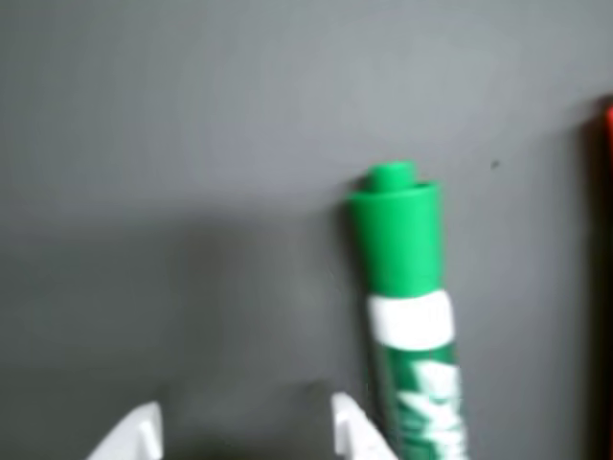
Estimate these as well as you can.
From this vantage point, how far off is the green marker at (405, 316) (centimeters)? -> 8.3
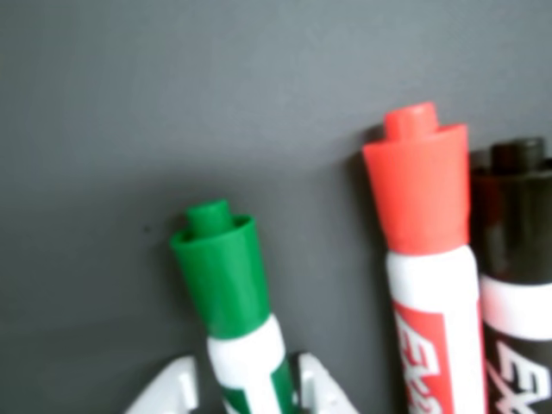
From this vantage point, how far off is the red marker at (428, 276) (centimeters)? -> 6.3
